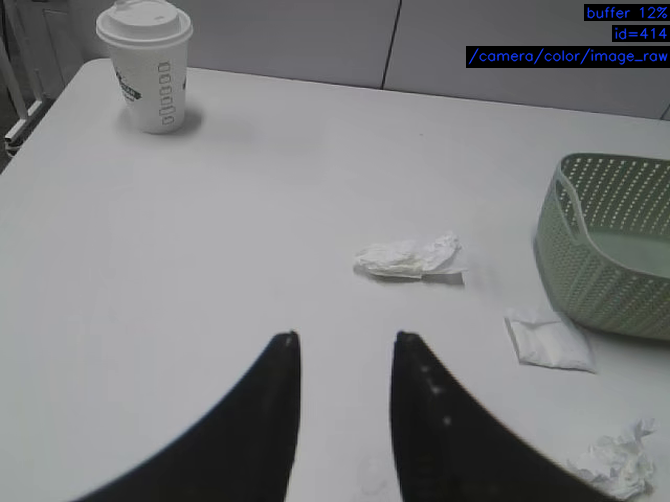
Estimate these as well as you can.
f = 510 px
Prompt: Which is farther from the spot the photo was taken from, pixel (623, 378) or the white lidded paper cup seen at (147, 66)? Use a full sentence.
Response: For pixel (623, 378) versus the white lidded paper cup seen at (147, 66), the deeper object is the white lidded paper cup seen at (147, 66).

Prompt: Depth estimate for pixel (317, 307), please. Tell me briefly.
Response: Pixel (317, 307) lies at roughly 440 mm from the camera.

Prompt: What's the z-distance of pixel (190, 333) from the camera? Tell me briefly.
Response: In camera coordinates, pixel (190, 333) has a depth of 405 mm.

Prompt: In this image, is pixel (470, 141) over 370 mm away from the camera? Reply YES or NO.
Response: YES

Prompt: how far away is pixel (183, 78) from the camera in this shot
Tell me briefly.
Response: Pixel (183, 78) appears at a camera distance of 565 mm.

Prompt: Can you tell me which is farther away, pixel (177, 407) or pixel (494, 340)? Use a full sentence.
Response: In terms of distance to the camera, between pixel (177, 407) and pixel (494, 340) the larger belongs to pixel (494, 340).

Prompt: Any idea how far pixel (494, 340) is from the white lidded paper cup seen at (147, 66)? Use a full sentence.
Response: Pixel (494, 340) and the white lidded paper cup seen at (147, 66) sit about 423 mm from each other.

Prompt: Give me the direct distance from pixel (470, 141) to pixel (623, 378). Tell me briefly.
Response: The Euclidean distance from pixel (470, 141) to pixel (623, 378) measures 338 mm.

